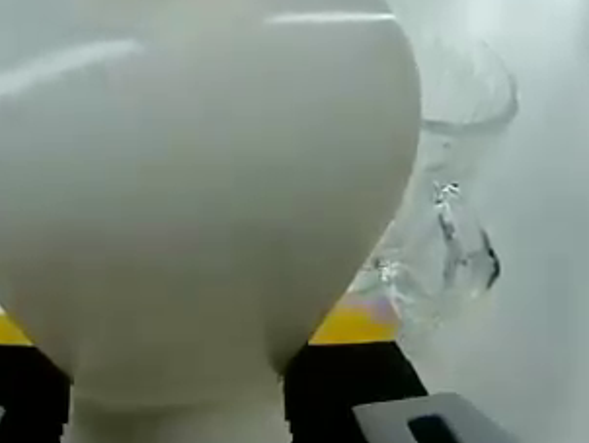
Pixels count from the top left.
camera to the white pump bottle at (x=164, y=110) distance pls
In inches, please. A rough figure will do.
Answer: about 2 inches
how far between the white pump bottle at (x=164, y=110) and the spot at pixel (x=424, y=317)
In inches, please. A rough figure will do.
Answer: about 6 inches
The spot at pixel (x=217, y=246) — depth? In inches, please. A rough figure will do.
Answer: about 2 inches
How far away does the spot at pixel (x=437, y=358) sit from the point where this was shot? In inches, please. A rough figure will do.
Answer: about 6 inches
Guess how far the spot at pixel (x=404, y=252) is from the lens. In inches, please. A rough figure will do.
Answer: about 7 inches
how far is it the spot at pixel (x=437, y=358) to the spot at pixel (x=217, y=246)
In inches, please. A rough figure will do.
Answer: about 5 inches
